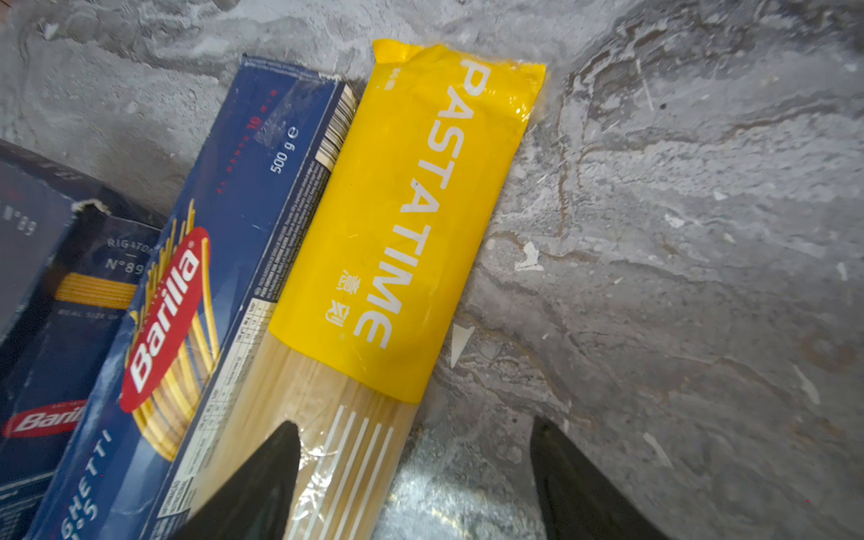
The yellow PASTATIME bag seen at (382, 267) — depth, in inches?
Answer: The camera is 5.2 inches from the yellow PASTATIME bag seen at (382, 267).
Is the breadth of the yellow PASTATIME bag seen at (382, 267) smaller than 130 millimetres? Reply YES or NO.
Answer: YES
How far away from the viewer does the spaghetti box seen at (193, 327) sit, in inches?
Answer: The spaghetti box seen at (193, 327) sits about 5.3 inches away.
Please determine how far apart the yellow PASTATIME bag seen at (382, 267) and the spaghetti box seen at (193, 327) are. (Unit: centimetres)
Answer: The distance is about 8.7 centimetres.
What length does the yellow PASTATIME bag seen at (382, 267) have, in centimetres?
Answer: That's around 14.6 centimetres.
